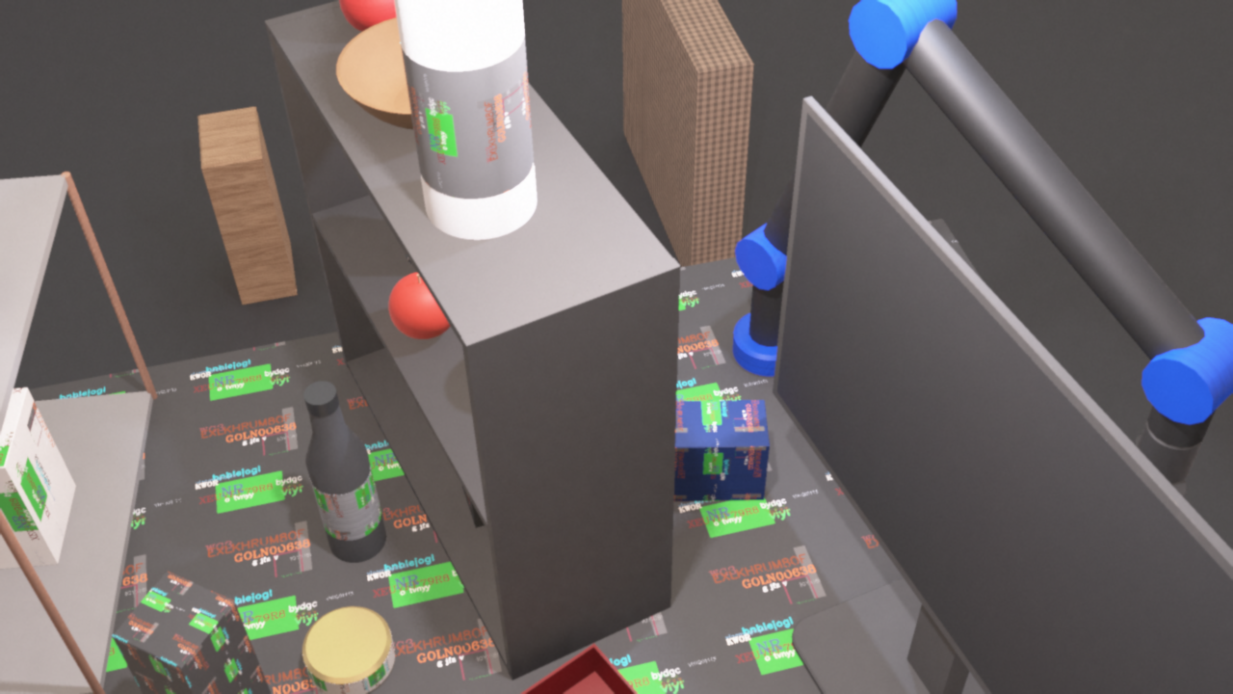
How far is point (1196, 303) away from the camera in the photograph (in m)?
2.766

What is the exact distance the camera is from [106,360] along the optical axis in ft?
8.844

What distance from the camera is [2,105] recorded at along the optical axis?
3300 mm

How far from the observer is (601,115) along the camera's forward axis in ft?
10.626

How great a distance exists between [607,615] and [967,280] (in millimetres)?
525

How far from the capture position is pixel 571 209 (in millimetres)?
1060

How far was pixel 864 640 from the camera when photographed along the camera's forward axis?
130.9cm

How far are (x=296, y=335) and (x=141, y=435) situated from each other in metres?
1.247

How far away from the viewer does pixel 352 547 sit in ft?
4.503

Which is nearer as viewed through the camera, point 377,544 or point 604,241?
point 604,241

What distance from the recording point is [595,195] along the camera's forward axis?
3.517ft

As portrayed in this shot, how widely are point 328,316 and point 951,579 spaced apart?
1.880 m

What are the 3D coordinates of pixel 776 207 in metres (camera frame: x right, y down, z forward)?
(0.168, -0.146, 1.406)

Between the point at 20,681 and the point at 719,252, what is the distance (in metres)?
1.742

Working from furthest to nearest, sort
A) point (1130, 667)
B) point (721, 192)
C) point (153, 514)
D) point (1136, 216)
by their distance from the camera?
point (1136, 216), point (721, 192), point (153, 514), point (1130, 667)

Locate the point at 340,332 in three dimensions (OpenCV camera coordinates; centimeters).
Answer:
(-31.7, -1.7, 154.0)

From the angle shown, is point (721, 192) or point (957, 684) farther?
point (721, 192)
